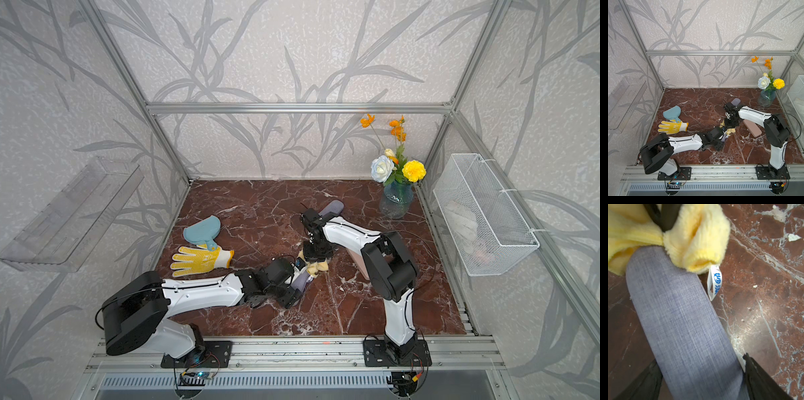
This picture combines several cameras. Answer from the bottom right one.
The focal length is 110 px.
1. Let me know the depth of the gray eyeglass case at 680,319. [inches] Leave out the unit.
3.0
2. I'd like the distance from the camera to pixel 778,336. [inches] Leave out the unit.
5.1
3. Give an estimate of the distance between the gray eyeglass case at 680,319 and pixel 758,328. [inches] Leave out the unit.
3.7
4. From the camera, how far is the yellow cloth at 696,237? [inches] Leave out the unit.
2.5
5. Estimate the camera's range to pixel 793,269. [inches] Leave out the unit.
5.4
